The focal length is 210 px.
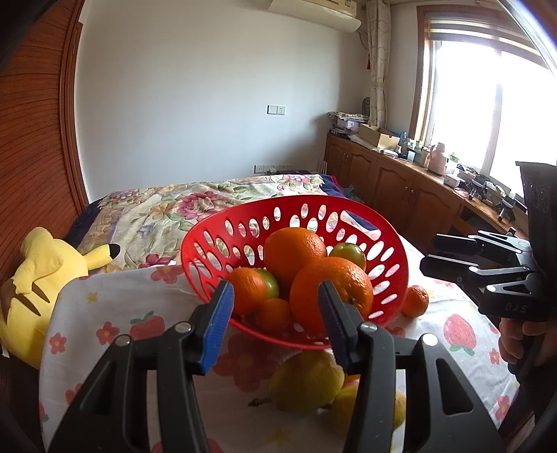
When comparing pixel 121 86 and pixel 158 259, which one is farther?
pixel 121 86

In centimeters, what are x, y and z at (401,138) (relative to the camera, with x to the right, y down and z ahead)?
(107.4, -79.5, 148.6)

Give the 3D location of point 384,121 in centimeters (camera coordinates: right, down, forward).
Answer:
(103.7, -105.7, 167.8)

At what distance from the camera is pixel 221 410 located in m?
0.142

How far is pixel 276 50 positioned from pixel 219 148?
3.566 ft

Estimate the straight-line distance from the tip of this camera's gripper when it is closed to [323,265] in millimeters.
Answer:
64

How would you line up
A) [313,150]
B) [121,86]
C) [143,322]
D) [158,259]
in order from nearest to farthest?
[143,322]
[158,259]
[121,86]
[313,150]

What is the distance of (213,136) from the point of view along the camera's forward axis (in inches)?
68.21

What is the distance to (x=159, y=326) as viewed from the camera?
0.208 metres

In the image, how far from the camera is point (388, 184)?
1438mm

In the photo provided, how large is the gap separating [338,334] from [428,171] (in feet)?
5.334

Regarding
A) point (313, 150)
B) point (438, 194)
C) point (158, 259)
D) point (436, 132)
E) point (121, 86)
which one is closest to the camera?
point (158, 259)

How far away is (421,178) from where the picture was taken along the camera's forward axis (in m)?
1.132

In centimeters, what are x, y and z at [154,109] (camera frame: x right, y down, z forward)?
(-104.5, -103.4, 139.2)

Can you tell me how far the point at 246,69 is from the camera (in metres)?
1.459

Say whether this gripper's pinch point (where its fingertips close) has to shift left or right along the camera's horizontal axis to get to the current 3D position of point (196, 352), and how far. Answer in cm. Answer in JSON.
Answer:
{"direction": "left", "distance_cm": 3.0}

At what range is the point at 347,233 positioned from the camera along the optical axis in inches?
11.62

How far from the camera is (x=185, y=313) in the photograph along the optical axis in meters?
0.232

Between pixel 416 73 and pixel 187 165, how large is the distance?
2267 millimetres

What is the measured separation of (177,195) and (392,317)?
1.153 m

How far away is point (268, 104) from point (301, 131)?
440 millimetres

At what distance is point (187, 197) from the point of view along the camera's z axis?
1.056m

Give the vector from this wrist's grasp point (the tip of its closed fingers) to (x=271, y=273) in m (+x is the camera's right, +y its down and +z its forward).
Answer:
(-0.006, 0.016, 0.122)

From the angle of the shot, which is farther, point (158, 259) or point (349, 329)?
point (158, 259)

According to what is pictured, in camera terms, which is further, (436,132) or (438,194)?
(436,132)

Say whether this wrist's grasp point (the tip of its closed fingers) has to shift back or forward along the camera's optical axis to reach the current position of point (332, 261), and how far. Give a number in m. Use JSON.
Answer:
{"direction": "forward", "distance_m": 0.053}

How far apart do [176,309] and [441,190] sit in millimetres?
1406
